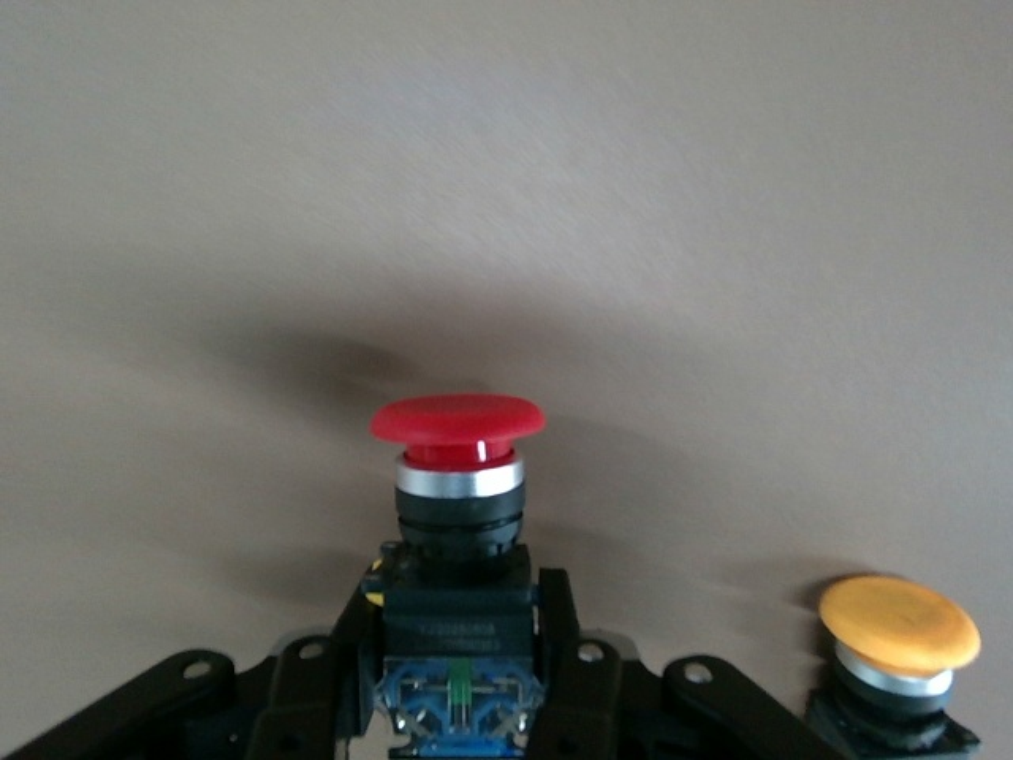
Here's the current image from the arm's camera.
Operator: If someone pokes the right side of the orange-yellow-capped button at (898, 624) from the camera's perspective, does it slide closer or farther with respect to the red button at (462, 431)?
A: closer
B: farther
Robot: A
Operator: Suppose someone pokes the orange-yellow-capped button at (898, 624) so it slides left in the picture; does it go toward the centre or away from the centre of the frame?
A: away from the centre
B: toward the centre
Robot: B
